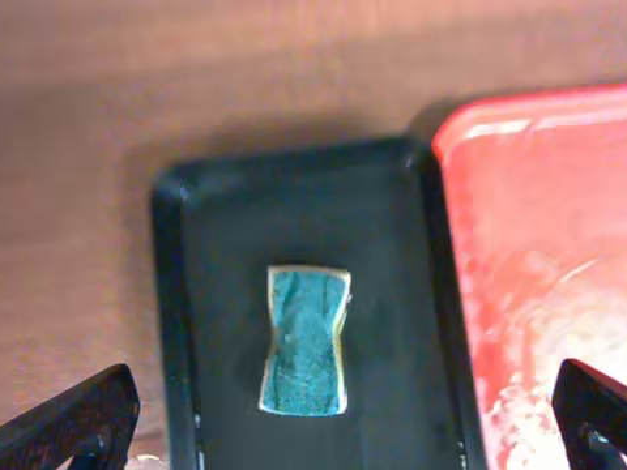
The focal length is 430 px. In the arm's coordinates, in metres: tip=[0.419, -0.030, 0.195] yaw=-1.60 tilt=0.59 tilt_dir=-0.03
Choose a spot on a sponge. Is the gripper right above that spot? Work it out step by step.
Sponge: pixel (308, 341)
Where the gripper would land: (345, 324)
Gap right in the picture ≈ -0.023 m
Gap up in the picture ≈ -0.010 m
Picture right, in the arm's axes = (cos(yaw), sin(yaw)) = (cos(-1.60), sin(-1.60)) = (-0.029, -1.000)
Picture up, in the arm's axes = (-sin(yaw), cos(yaw)) = (1.000, -0.029)
Move = gap right × picture right + gap up × picture up = -0.023 × (-0.029, -1.000) + (-0.010) × (1.000, -0.029) = (-0.009, 0.023) m
New position = tip + move = (0.419, -0.030) + (-0.009, 0.023) = (0.410, -0.007) m
Length of the move = √((-0.009)² + 0.023²) = 0.025 m
Lined up (within 0.02 m)? 0.025 ≥ 0.02, so no
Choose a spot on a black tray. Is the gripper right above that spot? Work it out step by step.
Black tray: pixel (224, 261)
Where the gripper would land: (345, 324)
Gap right in the picture ≈ -0.086 m
Gap up in the picture ≈ 0.042 m
Picture right, in the arm's axes = (cos(yaw), sin(yaw)) = (cos(-1.60), sin(-1.60)) = (-0.029, -1.000)
Picture up, in the arm's axes = (-sin(yaw), cos(yaw)) = (1.000, -0.029)
Move = gap right × picture right + gap up × picture up = -0.086 × (-0.029, -1.000) + 0.042 × (1.000, -0.029) = (0.044, 0.085) m
New position = tip + move = (0.419, -0.030) + (0.044, 0.085) = (0.463, 0.055) m
Length of the move = √(0.044² + 0.085²) = 0.096 m
Lined up (within 0.02 m)? 0.096 ≥ 0.02, so no
